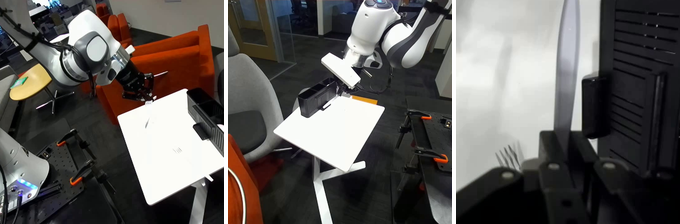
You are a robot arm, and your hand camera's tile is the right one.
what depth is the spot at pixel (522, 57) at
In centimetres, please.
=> 33.4 cm
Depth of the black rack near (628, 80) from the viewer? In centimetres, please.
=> 34.2 cm
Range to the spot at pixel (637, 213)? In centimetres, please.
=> 9.8 cm
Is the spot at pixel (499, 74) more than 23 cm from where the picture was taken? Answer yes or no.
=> yes
